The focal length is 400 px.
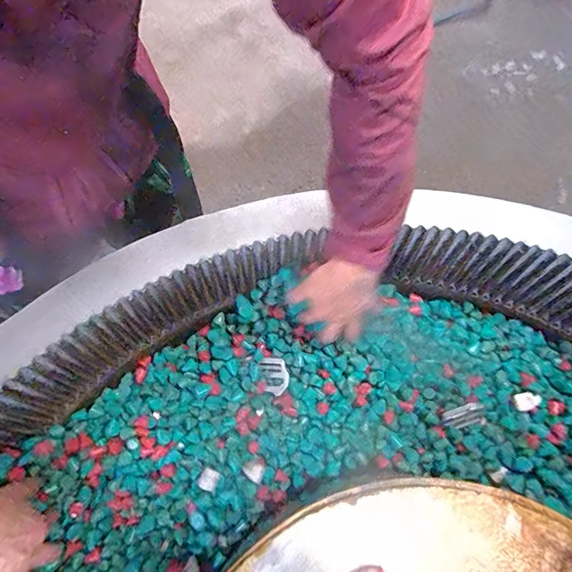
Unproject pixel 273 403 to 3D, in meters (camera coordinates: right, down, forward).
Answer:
(-0.017, 0.160, 0.546)

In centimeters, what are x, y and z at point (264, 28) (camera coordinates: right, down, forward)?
(-10.1, -120.4, 187.4)

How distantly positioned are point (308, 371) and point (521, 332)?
0.300m

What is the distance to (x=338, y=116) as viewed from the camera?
33.9cm

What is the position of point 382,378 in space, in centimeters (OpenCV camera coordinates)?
(13.0, 12.4, 54.2)

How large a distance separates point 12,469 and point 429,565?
16.20 inches

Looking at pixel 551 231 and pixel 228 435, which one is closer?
pixel 551 231

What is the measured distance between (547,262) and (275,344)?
353mm

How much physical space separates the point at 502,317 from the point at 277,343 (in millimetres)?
322

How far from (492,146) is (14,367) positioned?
1956 mm

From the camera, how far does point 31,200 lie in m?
0.384

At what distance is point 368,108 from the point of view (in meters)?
0.292

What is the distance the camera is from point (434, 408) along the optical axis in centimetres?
53.1

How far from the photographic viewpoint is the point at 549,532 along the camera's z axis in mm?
317

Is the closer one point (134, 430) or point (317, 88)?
point (134, 430)

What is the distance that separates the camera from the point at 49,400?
454 mm

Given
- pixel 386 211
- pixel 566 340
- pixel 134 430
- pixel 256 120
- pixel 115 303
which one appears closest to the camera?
pixel 386 211

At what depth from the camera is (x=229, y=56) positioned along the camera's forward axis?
1811mm

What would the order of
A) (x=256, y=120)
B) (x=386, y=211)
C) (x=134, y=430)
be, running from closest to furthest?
(x=386, y=211)
(x=134, y=430)
(x=256, y=120)

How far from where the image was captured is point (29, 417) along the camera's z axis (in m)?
0.443

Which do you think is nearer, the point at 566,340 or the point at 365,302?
the point at 365,302

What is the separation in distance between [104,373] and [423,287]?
449mm

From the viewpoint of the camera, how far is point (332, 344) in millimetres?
553
